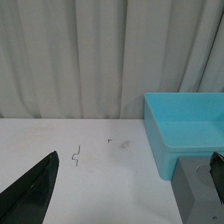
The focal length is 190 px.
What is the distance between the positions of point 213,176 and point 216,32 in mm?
479

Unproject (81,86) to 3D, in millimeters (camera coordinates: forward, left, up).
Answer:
(525, 86, 71)

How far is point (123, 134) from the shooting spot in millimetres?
535

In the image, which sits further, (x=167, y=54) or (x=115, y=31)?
(x=167, y=54)

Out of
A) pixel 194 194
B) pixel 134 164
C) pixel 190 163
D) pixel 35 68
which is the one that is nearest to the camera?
pixel 194 194

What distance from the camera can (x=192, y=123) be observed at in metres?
0.58

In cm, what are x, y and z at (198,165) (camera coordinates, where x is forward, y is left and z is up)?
(32.8, -15.5, -9.5)

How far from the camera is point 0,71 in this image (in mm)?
493

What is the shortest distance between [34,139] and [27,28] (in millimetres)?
283

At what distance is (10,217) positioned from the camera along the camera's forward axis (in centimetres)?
6.1

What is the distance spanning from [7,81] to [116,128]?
13.08 inches

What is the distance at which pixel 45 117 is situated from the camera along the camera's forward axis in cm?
60.0

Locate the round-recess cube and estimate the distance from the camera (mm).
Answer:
[198,193], 278 mm

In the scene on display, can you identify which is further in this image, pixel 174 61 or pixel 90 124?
pixel 90 124

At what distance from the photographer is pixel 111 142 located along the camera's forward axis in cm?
50.4

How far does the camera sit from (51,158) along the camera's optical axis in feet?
0.30

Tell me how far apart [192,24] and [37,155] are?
1.629 feet

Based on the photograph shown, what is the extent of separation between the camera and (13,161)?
0.44 metres
